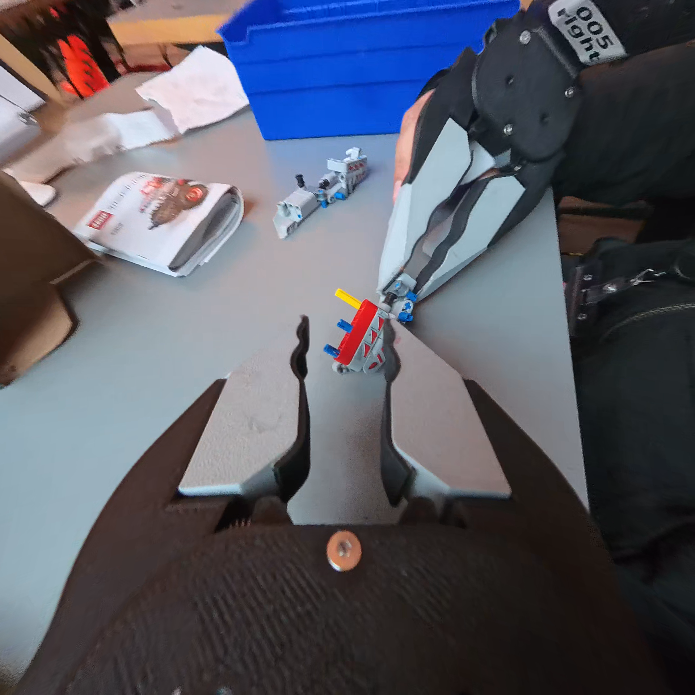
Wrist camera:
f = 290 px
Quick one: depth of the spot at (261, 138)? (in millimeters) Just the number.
383
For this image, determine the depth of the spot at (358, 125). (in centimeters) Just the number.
34.7
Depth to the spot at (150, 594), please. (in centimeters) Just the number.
4.5
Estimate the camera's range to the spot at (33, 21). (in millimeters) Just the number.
1259
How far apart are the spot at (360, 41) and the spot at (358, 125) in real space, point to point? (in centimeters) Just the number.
7.3
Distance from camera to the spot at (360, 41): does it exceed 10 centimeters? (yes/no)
Yes.
